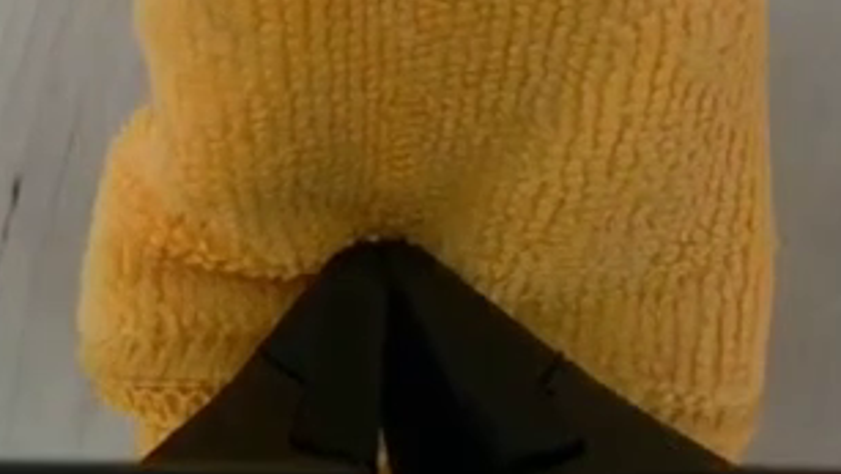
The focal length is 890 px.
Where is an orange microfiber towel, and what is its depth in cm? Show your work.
Position in the image: (447, 4)
Endpoints: (143, 39), (762, 45)
Apparent size = sqrt((762 - 143)**2 + (45 - 39)**2) = 619 px
Actual size ~ 6.3 cm
Distance from the camera = focal length * actual size / apparent size = 890 * 6.3 / 619 = 9.1 cm
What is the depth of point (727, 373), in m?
0.09
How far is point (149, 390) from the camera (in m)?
0.10
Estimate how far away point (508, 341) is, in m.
0.08
